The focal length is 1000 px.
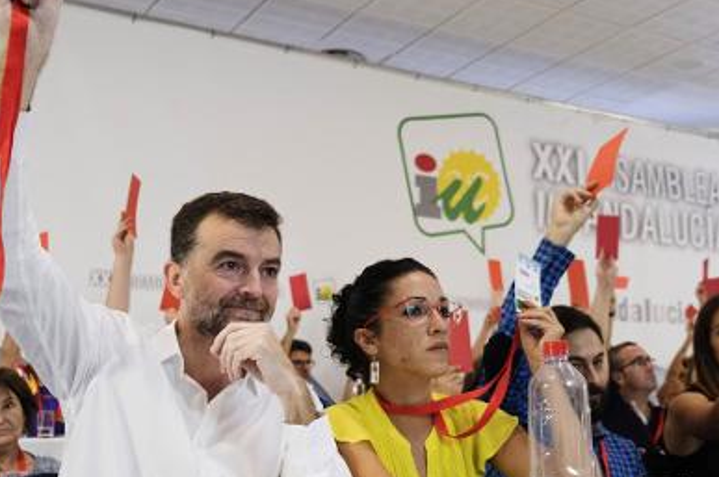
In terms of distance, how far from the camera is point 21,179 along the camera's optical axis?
5.14 feet

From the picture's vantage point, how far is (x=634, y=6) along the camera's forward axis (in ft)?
19.4

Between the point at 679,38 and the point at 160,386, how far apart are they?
5.48 meters

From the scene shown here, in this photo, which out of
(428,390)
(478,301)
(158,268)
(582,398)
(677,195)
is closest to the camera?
(582,398)

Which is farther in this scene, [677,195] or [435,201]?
[677,195]

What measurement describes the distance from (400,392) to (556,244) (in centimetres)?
65

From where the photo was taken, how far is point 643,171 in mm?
6841

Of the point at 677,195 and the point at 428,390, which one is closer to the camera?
the point at 428,390

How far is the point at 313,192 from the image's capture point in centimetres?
547

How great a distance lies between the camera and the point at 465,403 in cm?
220

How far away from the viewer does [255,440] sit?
67.4 inches

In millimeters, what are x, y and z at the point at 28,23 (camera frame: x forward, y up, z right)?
(1460, 305, -468)

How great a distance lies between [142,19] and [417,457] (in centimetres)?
368

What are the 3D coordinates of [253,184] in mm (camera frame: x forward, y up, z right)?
(5295, 281, -552)

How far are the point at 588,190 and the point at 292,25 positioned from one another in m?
4.03

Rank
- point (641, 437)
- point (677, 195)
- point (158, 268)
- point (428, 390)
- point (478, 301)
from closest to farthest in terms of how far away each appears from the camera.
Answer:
point (428, 390) → point (641, 437) → point (158, 268) → point (478, 301) → point (677, 195)

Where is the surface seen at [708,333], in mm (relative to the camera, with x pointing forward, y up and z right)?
(2814, -271, 1000)

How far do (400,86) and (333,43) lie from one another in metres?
0.71

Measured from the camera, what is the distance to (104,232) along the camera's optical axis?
16.0 feet

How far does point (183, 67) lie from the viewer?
5.23m

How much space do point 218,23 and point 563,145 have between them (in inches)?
91.5

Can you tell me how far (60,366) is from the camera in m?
1.71

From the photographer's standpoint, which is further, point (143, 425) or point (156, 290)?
point (156, 290)
